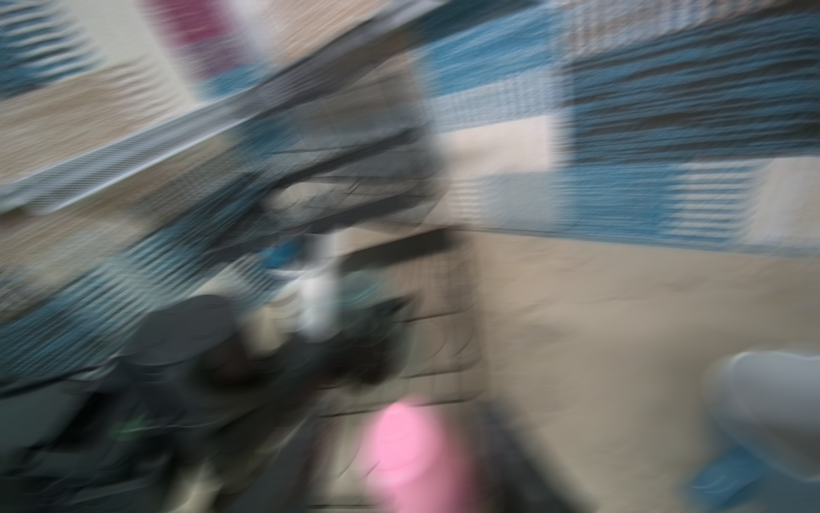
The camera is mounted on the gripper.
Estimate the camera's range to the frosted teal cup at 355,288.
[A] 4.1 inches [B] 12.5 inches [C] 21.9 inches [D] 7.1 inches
[B] 12.5 inches
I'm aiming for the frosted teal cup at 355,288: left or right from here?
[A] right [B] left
[B] left
